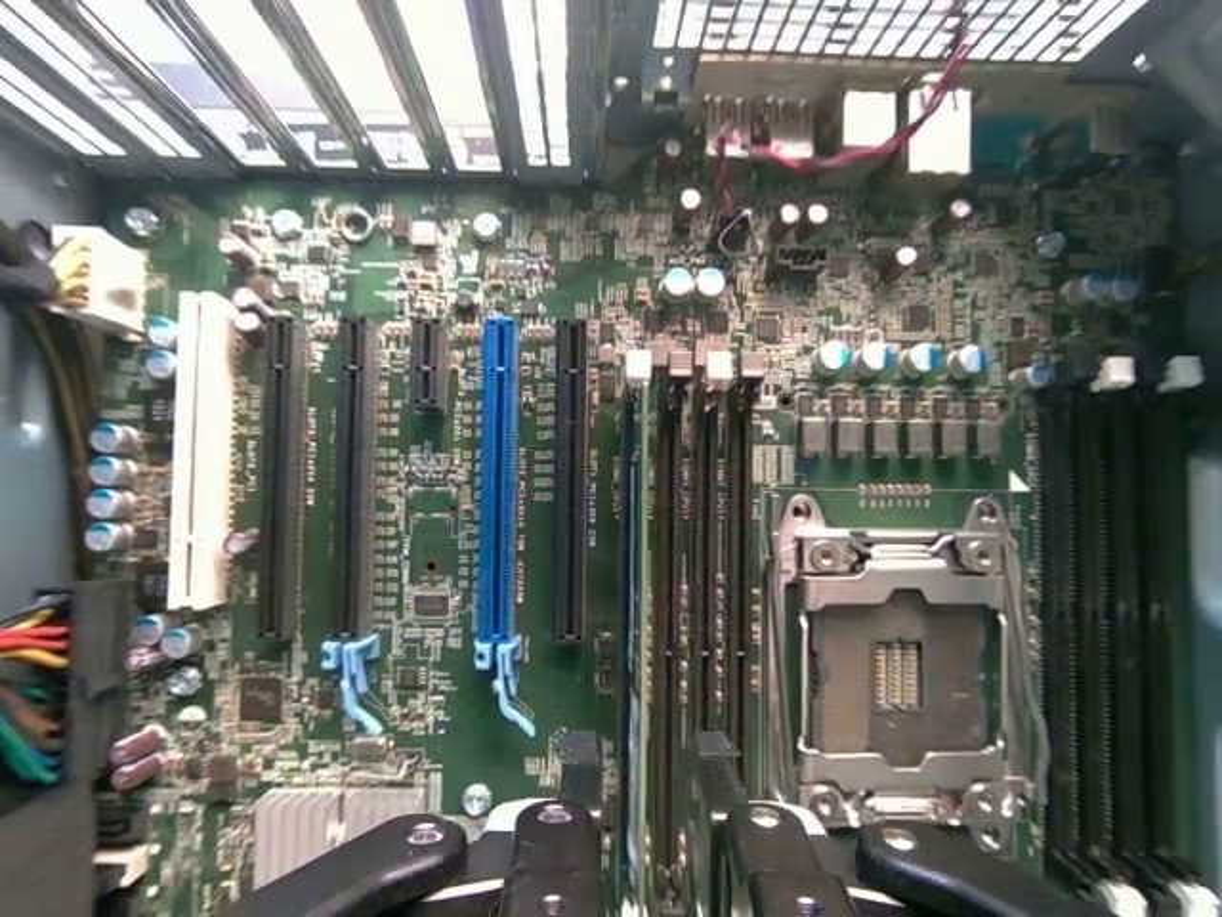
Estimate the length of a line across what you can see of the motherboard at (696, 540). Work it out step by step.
Actual span ~ 32.2 cm
Endpoints: (94, 554), (1180, 529)
Apparent span = sqrt((1180 - 94)**2 + (554 - 529)**2) = 1086 px
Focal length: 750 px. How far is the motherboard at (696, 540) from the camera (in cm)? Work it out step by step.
Depth = focal length * actual span / apparent span = 750 * 32.2 / 1086 = 22.2 cm
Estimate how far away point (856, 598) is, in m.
0.214
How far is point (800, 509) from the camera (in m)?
0.223
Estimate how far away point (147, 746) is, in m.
0.207
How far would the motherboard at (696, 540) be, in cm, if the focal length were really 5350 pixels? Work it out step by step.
Depth = focal length * actual span / apparent span = 5350 * 32.2 / 1086 = 158.6 cm
